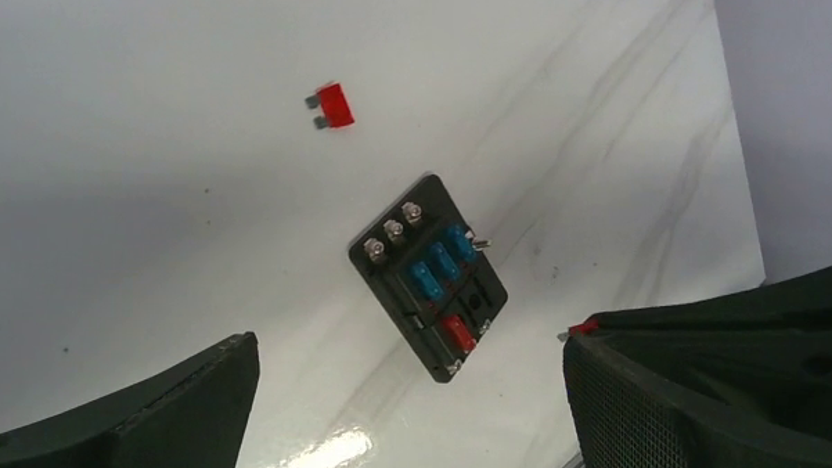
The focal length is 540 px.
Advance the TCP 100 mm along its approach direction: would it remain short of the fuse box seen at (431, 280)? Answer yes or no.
no
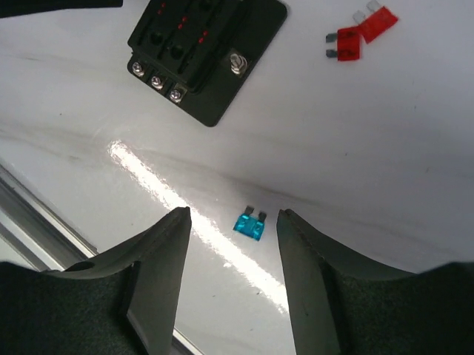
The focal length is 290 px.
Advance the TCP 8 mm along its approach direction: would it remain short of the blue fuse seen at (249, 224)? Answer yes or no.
yes
